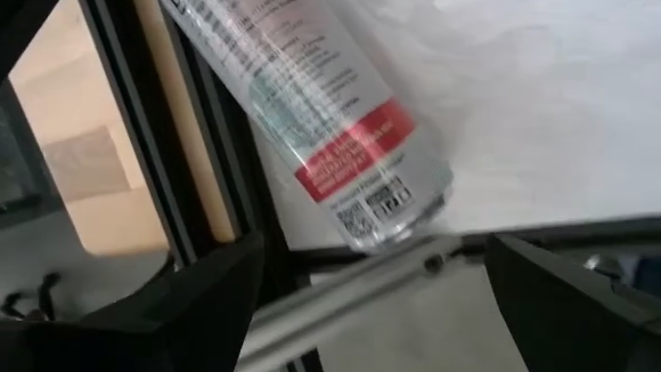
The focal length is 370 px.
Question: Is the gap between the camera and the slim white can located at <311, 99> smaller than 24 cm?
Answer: Yep

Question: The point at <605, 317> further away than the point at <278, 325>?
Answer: Nope

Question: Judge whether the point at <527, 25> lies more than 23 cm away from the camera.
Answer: Nope

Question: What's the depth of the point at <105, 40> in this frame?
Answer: Roughly 22.1 cm.

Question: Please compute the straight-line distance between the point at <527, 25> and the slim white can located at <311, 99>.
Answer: roughly 9.9 cm

